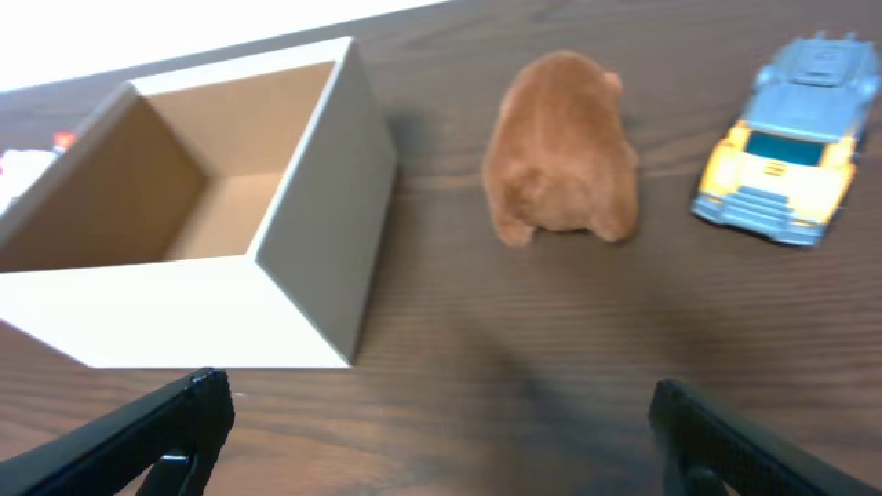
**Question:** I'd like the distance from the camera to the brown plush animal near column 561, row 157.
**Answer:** 22.6cm

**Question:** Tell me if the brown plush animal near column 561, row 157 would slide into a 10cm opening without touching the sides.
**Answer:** Yes

